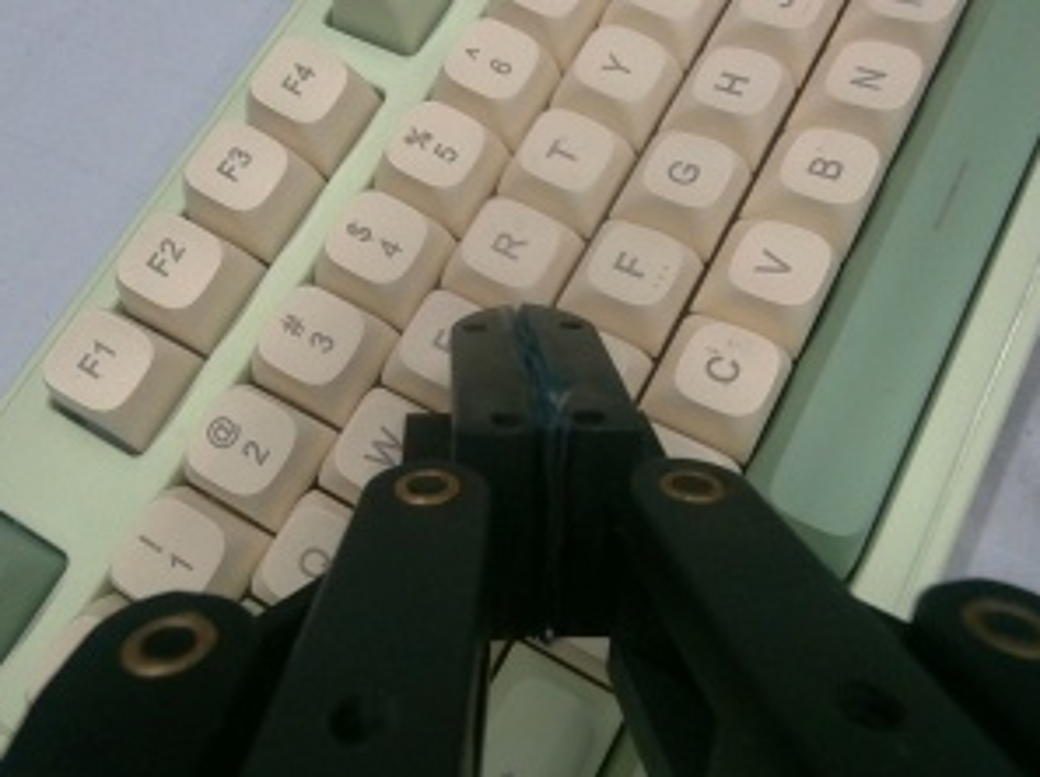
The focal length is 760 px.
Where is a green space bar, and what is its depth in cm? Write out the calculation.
Position in the image: (838, 435)
Endpoints: (859, 241), (971, 290)
Size in pixels = sqrt((971 - 859)^2 + (290 - 241)^2) = 122 px
Physical size: about 1.7 cm
Depth = focal length * physical size / size in pixels = 760 * 1.7 / 122 = 10.6 cm
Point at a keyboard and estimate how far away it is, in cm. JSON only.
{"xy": [782, 183], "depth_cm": 11.7}
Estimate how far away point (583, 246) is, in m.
0.123
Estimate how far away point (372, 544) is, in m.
0.069
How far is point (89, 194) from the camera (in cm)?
17.7
